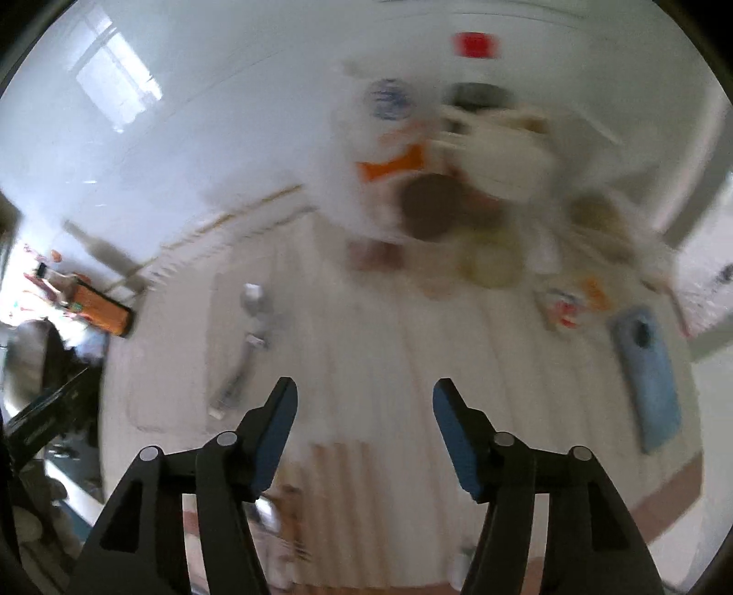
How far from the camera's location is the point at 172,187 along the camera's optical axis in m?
0.289

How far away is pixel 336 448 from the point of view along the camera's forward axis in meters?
0.243

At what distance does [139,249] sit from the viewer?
36.5 centimetres

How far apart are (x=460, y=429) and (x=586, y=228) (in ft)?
0.943

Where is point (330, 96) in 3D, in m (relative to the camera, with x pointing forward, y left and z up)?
(0.199, 0.030, 0.191)

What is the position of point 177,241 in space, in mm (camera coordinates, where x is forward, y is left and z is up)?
(371, 300, 110)

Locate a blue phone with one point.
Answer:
[646,366]

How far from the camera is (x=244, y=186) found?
0.327m

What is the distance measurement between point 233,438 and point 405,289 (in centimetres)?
23.5

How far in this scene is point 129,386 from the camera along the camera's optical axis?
335mm

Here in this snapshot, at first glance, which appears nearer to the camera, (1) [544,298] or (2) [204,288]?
(1) [544,298]

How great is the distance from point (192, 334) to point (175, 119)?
0.912 ft

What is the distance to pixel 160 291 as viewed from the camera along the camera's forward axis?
1.274 ft

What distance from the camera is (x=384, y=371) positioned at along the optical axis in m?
0.260

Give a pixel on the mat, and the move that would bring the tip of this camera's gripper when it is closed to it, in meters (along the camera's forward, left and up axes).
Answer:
(183, 366), offset (0.189, 0.244, -0.039)

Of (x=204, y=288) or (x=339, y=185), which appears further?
(x=204, y=288)

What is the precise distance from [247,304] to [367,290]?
15.0 centimetres

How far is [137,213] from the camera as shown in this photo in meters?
0.300
